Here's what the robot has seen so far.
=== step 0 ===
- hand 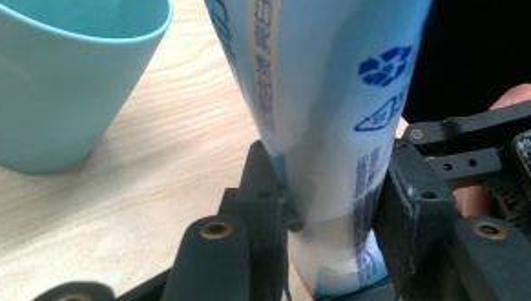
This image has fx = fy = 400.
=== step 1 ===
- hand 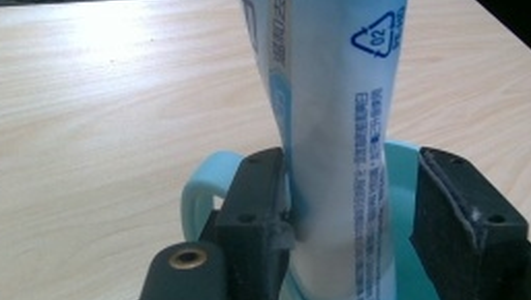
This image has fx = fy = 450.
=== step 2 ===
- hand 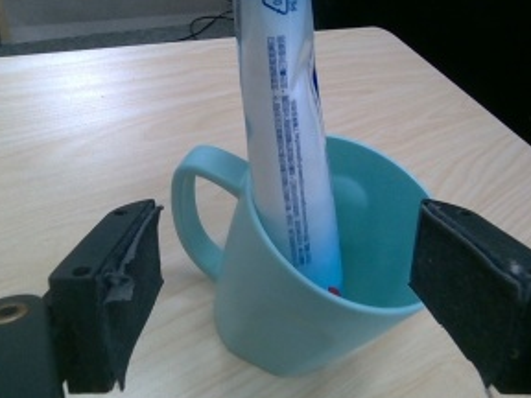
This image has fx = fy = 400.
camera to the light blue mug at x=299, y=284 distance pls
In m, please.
0.132
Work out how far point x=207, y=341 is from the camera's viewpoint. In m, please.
0.209
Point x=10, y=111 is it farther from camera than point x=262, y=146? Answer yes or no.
Yes.
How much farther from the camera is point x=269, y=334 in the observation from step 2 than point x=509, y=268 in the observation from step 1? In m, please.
0.100
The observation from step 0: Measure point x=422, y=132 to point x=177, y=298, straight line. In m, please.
0.141
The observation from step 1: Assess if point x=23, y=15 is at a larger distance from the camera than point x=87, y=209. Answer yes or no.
Yes.
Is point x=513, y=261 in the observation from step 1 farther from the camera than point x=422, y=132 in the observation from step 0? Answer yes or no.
No.
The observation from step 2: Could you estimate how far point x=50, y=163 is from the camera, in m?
0.247
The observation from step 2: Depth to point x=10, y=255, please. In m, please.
0.204
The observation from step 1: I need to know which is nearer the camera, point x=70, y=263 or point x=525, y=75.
point x=70, y=263
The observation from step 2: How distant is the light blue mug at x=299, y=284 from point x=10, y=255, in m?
0.162
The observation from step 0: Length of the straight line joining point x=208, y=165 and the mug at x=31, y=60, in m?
0.147
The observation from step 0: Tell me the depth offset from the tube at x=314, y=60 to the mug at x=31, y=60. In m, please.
0.094
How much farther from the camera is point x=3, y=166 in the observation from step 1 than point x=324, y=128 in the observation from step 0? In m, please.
0.162
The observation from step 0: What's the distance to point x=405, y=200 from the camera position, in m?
0.077
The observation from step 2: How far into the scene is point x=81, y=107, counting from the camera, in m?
0.285
